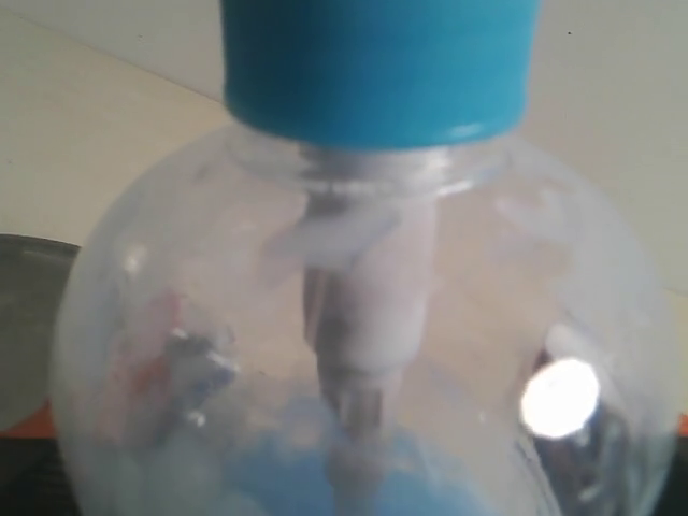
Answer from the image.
1. Work out how far pixel (602, 204) is from the camera's viewpoint. In centimetres, please.
44.8 centimeters
2. Is the gap between the camera and pixel (37, 79) smaller than 20 centimeters?
nope
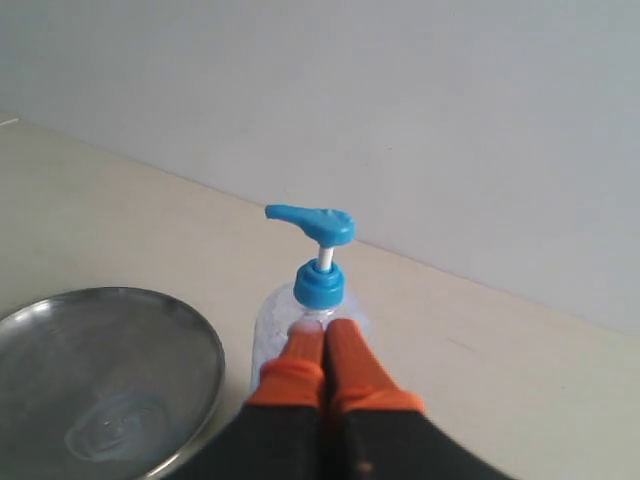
3. Work out how far pixel (507, 191) is from the camera's viewpoint. In centimetres, please.
63.7 centimeters
4. Is the gap between the camera and pixel (491, 124) smaller than 120 centimeters?
yep
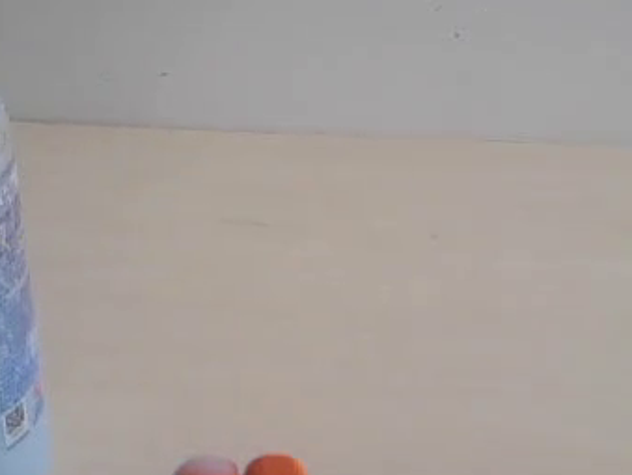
5. Work out how far pixel (103, 457) is from the camera's viewpoint. In centimetres, please.
40.3 centimeters
6. Is the gap between the camera and pixel (515, 95) smaller than 50 centimeters?
nope
